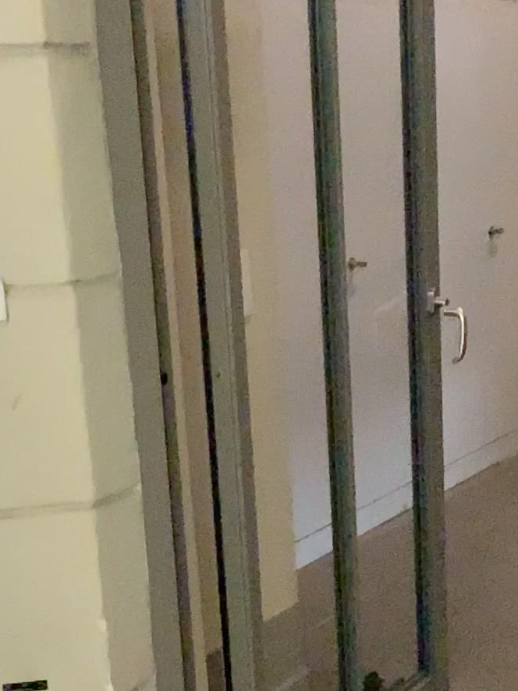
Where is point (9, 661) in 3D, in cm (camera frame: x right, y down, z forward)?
(-46, 59, 231)

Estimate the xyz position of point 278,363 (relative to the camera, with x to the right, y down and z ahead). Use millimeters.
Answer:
(46, 42, 2859)

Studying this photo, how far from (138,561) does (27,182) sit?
2.42 feet

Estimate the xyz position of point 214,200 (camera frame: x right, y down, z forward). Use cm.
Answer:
(-8, -26, 231)

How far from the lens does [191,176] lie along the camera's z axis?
2277 millimetres

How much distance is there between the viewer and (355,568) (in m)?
2.83

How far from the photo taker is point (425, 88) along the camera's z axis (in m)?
2.87

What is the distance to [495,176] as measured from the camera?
4945 millimetres

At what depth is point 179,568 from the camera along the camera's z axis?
8.02 ft

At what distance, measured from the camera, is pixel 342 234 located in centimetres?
326

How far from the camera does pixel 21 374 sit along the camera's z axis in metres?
2.22

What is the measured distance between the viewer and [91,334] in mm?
2248

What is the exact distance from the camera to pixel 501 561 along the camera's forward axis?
4.05m
